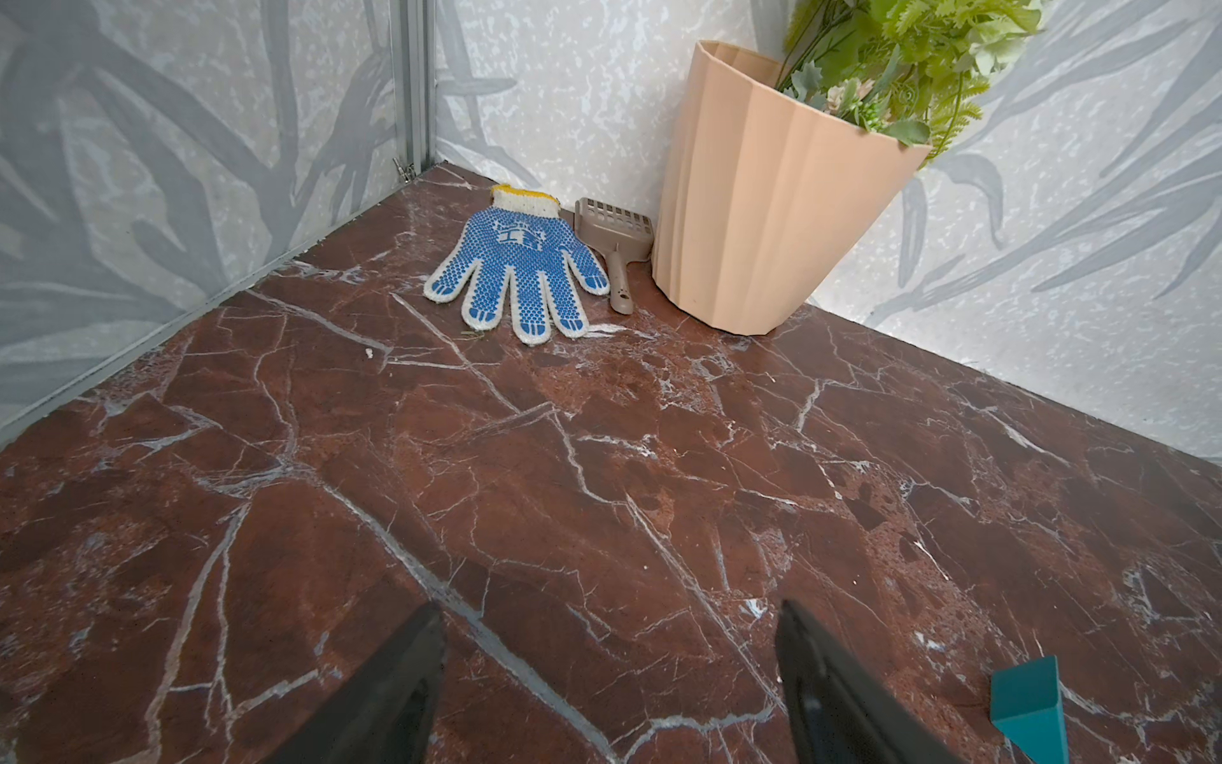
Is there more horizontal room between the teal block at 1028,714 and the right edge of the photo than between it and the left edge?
no

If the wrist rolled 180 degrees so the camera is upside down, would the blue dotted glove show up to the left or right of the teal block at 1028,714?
right

